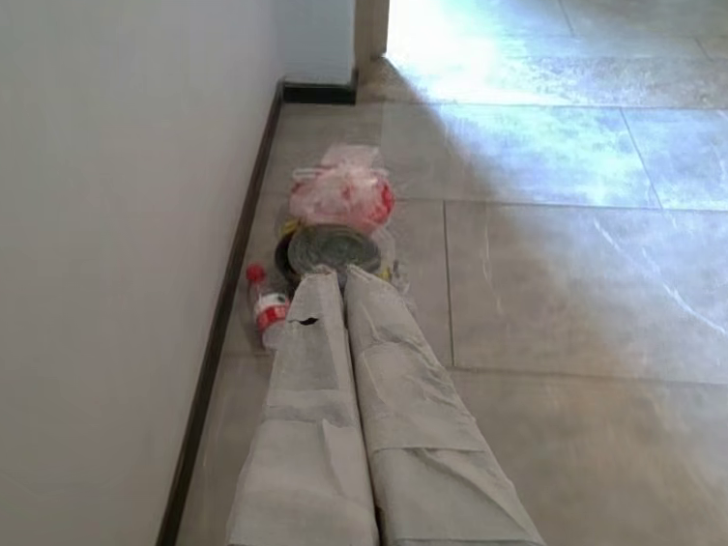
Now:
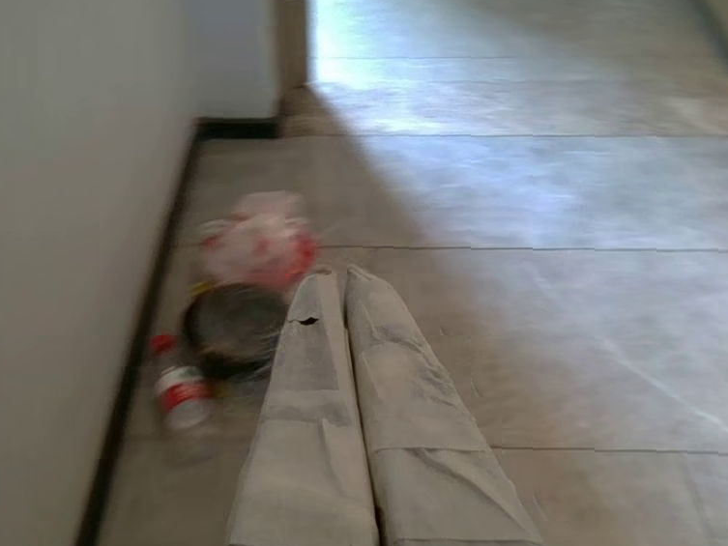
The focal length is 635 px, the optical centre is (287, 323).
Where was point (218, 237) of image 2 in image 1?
[306, 183]
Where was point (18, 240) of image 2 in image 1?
[166, 149]
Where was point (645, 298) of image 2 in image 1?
[708, 253]
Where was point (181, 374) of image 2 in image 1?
[275, 298]
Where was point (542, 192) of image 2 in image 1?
[609, 158]
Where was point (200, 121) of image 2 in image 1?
[284, 85]
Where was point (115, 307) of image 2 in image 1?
[219, 235]
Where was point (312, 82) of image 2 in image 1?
[387, 55]
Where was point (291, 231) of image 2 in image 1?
[374, 180]
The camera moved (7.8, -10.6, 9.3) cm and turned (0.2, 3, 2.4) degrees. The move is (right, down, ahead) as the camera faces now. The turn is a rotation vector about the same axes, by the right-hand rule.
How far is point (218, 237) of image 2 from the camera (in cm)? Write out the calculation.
In image 1: (306, 183)
Lens distortion: small
Without the rotation = (306, 183) rotated by (-0.2, -3, -2.4) degrees = (267, 185)
Shift in y = 185 - 237 = -52 px
Pixels from centre = 185 - 323 = -138 px
Depth = (focal length * move down - pixels from centre * move ahead) / shift = (635 * (-10.6) - (-138) * 9.3) / (-52) = (-6731 - (-1283.4)) / (-52) = -5447.6 / (-52) = 104.8 cm
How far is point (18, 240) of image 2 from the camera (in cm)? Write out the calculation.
In image 1: (166, 149)
Lens distortion: small
Without the rotation = (166, 149) rotated by (-0.2, -3, -2.4) degrees = (124, 155)
Shift in x = 124 - 18 = 106 px
Pixels from centre = 124 - 287 = -163 px
Depth = (focal length * move right - pixels from centre * move ahead) / shift = (635 * 7.8 - (-163) * 9.3) / 106 = (4953 - (-1515.9)) / 106 = 6468.9 / 106 = 61.0 cm
